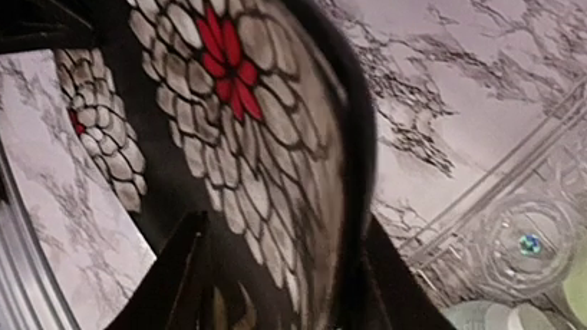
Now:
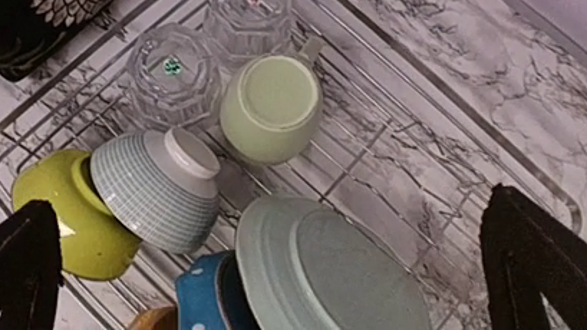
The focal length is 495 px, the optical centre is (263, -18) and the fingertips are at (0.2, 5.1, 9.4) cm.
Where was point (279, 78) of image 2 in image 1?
out of view
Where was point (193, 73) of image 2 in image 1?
[553, 252]
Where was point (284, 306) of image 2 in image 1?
out of view
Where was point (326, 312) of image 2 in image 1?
out of view
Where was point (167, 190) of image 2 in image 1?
out of view
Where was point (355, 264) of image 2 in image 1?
out of view
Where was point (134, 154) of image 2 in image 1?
out of view
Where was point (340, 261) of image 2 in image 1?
out of view
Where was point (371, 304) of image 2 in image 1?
out of view
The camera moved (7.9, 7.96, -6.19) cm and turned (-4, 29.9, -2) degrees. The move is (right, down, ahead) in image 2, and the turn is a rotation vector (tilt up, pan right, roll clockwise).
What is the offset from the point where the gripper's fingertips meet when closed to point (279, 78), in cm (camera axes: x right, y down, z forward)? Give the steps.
Match in image 1: out of view, so can't triangulate
Estimated depth ≈ 34.3 cm
Right of the camera = (x - centre x) * depth / focal length = (279 - 263) * 34.3 / 495 = 1.1 cm
Down from the camera = (y - centre y) * depth / focal length = (78 - (-18)) * 34.3 / 495 = 6.7 cm
From the fingertips = (right, down, depth) - fingertips = (1.1, 6.7, 34.3) - (0.2, 5.1, 9.4) = (0.9, 1.6, 24.9) cm
If I closed now, would that point be between the fingertips? no
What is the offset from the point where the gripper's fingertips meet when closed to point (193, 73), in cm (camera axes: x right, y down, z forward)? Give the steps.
Match in image 1: (553, 252)
Lens distortion: too large to triangulate
Estimated depth ≈ 35.3 cm
Right of the camera ≈ -5.1 cm
Down from the camera ≈ 6.7 cm
From the fingertips = (right, down, depth) - fingertips = (-5.1, 6.7, 35.3) - (0.2, 5.1, 9.4) = (-5.3, 1.6, 25.9) cm
If I closed now, would that point be between the fingertips? no
